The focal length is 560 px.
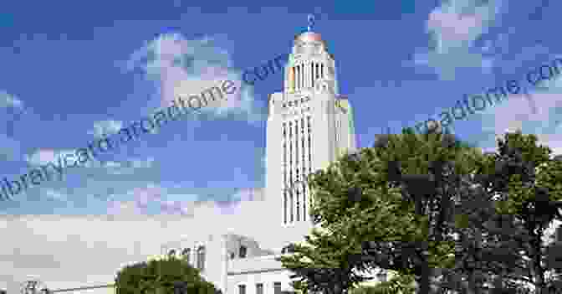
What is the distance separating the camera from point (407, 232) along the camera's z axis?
101ft

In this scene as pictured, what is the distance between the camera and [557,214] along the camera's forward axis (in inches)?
1341

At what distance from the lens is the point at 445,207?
3447 centimetres

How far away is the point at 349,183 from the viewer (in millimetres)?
33938

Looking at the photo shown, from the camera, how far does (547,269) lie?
3481 cm

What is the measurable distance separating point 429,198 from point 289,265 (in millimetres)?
9461

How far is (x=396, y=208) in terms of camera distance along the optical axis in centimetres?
3212

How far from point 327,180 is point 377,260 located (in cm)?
611

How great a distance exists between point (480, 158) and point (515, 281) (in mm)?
8218

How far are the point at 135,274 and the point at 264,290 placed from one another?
19.6m

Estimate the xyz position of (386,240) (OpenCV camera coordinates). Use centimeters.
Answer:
(580, 513, 3094)

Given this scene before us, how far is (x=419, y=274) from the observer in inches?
1283

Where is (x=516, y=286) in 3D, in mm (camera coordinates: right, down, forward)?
(14620, 8673, 35062)

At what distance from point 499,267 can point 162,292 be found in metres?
33.3

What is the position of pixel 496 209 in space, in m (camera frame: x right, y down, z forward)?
(13.03, 3.79, 34.16)

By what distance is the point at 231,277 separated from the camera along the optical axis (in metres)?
76.7

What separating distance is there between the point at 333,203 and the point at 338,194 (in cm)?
67

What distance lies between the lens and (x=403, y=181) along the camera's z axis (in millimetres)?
33719
